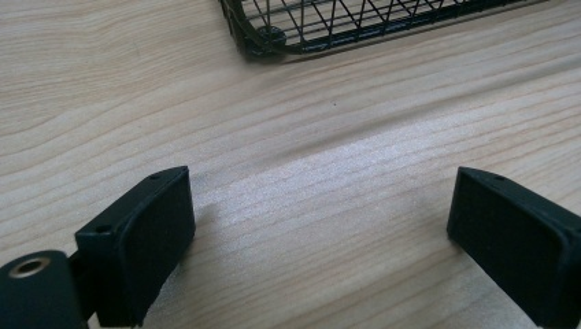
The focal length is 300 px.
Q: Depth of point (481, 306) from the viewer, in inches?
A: The depth is 3.5 in.
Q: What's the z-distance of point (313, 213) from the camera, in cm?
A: It's about 10.3 cm away.
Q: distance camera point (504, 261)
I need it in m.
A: 0.069 m from the camera.
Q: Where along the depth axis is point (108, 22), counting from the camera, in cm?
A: 14.8 cm from the camera.
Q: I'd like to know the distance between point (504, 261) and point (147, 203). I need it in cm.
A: About 8.3 cm.
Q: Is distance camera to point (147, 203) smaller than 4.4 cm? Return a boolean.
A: false
